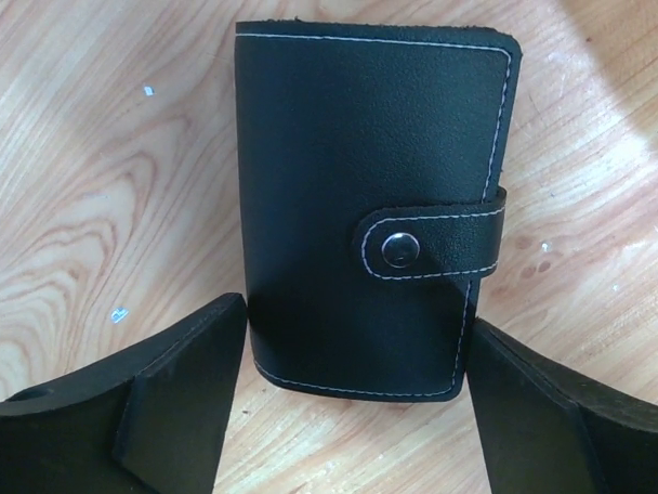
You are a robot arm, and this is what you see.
How far must I translate sideways so my jaws align with the metal snap stud (centimetres)? Use signs: + is left.
-1.4
distance from camera to the metal snap stud (centimetres)?
12.0
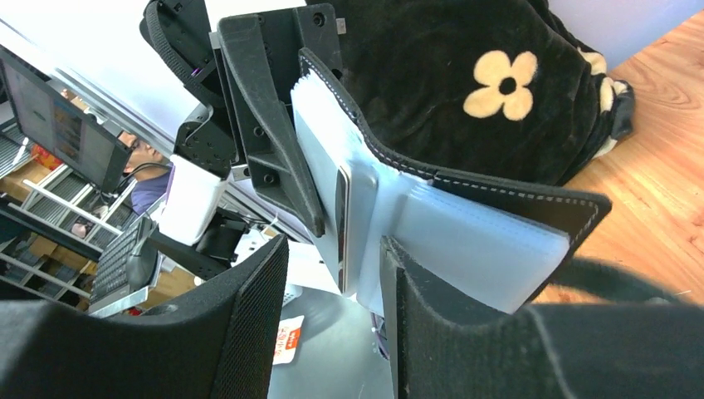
How far must I translate sideways so my jaws align with the black leather strap-tabbed card holder at column 568, row 209 (centimetres)? Count left as positive.
-8.1
distance from camera to the black leather strap-tabbed card holder at column 568, row 209 (centimetres)?
12.1
